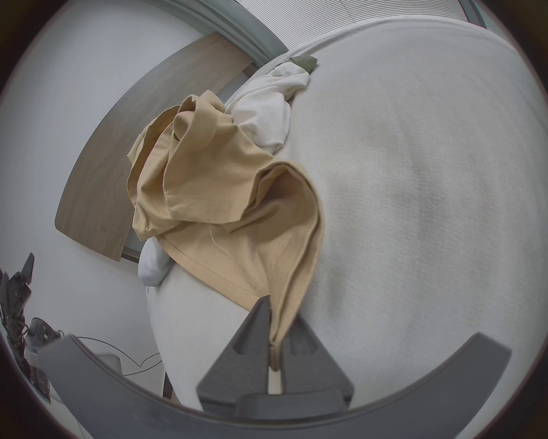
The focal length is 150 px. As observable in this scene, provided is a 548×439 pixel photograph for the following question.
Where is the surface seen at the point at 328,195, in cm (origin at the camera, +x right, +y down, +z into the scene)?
(3.5, -1.6, 9.1)

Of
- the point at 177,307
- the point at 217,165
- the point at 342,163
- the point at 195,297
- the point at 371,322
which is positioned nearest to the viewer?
the point at 371,322

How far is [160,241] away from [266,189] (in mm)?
154

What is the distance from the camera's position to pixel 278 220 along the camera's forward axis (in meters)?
0.095

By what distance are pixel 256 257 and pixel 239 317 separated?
0.154 feet

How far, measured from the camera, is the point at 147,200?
12.7cm

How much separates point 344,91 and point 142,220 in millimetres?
261

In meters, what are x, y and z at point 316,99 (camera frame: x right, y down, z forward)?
(0.052, -0.143, 0.142)

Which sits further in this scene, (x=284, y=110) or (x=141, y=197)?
(x=284, y=110)

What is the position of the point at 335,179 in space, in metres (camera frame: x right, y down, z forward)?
(0.041, -0.027, 0.092)

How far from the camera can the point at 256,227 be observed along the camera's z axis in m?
0.107

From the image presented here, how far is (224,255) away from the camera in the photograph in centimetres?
11.8

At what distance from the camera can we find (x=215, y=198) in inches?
4.65

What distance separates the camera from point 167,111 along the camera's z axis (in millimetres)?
152

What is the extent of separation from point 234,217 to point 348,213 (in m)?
0.079

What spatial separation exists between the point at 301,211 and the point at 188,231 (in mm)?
123

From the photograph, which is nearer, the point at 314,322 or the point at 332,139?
the point at 314,322

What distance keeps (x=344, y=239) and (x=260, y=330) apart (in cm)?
6.1

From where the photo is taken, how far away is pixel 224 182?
11.6cm

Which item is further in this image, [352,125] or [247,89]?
[247,89]

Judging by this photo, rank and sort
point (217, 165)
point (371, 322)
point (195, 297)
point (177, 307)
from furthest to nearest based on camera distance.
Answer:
point (177, 307) → point (195, 297) → point (217, 165) → point (371, 322)

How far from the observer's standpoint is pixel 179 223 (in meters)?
0.140

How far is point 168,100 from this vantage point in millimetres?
512
